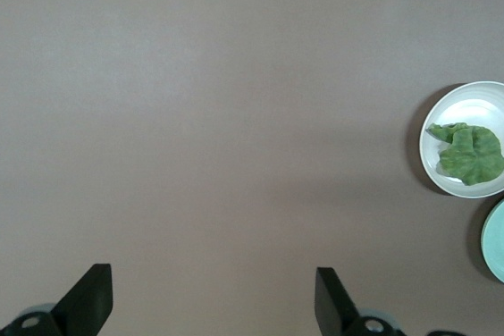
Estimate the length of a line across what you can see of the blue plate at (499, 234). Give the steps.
Actual size ≈ 14.2 cm
Opposite edges: (500, 202), (500, 279)
Size in pixels = 279 − 202 = 77 px
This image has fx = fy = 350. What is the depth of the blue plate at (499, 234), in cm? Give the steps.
Distance from the camera = focal length × actual size ÷ size in pixels = 350 × 14.2 ÷ 77 = 64.5 cm
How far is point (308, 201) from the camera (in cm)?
62.3
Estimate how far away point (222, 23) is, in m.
0.578
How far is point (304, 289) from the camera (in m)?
0.648
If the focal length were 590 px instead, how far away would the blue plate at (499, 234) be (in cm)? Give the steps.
Distance from the camera = focal length × actual size ÷ size in pixels = 590 × 14.2 ÷ 77 = 108.8 cm
